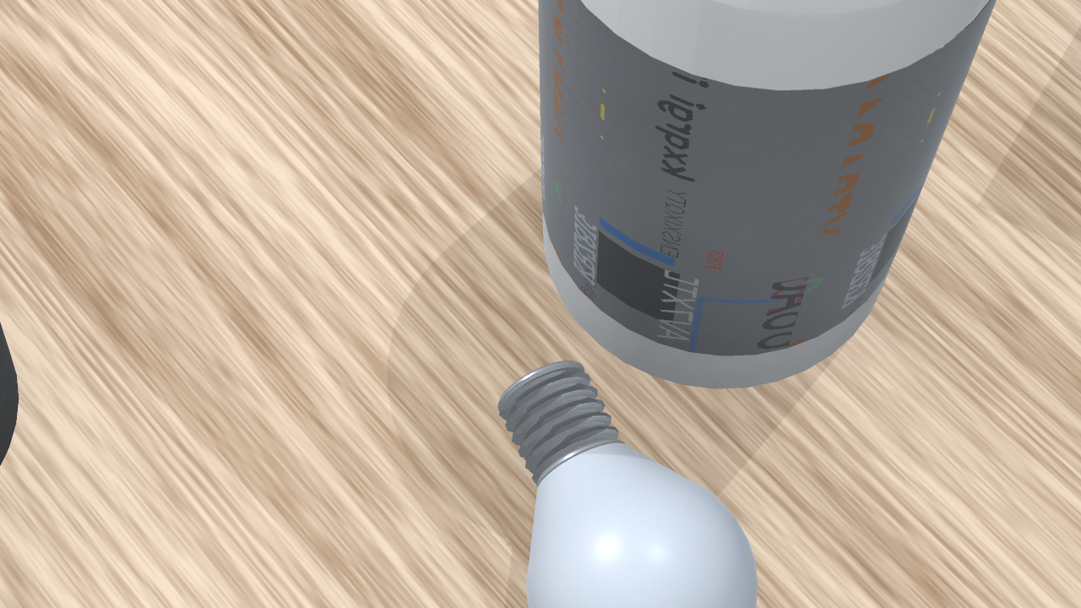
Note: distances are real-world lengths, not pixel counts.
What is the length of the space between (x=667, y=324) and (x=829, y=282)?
2.9 cm

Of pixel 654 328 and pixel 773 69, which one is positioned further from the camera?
pixel 654 328

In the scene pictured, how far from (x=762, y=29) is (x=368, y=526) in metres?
0.130

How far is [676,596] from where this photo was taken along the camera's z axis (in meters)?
0.253

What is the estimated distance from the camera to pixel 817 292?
10.85 inches

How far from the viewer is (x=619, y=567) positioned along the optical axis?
0.254 meters

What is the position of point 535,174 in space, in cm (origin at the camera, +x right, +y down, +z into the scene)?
(-0.1, -2.5, 32.7)

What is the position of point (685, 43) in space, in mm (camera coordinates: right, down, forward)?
(18, -33, 213)

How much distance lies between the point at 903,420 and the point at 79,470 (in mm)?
149

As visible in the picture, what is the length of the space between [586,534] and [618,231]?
48 millimetres

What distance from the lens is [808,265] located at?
264mm

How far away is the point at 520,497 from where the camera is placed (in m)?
0.298

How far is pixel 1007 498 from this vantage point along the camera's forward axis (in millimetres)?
297

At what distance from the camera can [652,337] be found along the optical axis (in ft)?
0.962

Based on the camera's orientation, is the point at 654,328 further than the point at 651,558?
Yes

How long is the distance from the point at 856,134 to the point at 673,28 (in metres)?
0.034

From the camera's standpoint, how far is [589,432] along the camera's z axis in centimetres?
27.5

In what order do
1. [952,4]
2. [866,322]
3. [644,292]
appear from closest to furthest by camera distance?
[952,4]
[644,292]
[866,322]

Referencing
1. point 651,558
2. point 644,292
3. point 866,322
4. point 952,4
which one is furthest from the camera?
point 866,322

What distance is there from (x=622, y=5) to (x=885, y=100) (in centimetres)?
3.9

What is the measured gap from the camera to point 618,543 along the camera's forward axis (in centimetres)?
25.6

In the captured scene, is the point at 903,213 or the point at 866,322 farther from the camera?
the point at 866,322

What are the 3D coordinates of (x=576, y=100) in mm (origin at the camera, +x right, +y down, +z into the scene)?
(5, -30, 246)
